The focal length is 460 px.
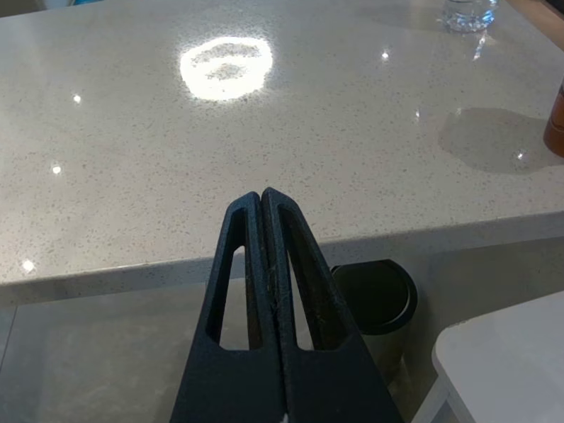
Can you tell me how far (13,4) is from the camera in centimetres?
191.3

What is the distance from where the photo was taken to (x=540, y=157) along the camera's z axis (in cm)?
46.2

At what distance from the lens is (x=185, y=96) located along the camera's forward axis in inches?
21.64

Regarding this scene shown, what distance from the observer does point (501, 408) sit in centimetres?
41.4

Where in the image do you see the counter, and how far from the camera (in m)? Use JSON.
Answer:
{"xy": [195, 145], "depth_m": 0.486}

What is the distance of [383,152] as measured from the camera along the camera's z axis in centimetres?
47.0

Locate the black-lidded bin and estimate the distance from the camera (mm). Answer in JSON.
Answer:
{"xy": [372, 301], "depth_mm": 956}

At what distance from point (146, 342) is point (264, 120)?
90.1 cm

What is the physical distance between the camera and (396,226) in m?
0.41

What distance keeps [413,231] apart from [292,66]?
0.28 metres

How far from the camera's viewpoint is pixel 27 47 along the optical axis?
2.171 feet

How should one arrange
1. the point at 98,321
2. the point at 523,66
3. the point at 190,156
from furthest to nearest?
1. the point at 98,321
2. the point at 523,66
3. the point at 190,156

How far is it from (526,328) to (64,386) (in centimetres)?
109.2

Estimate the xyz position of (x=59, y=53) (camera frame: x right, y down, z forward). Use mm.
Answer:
(-334, -237, 645)

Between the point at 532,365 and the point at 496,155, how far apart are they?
0.648 feet

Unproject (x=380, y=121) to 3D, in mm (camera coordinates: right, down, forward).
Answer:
(102, -95, 503)

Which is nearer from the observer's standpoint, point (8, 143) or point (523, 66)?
point (8, 143)

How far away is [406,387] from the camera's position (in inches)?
44.32

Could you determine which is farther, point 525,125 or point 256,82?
point 256,82
